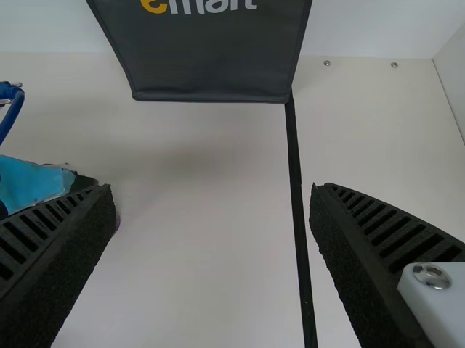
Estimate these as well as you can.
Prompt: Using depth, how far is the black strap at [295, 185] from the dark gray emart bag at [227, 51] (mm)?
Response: roughly 240mm

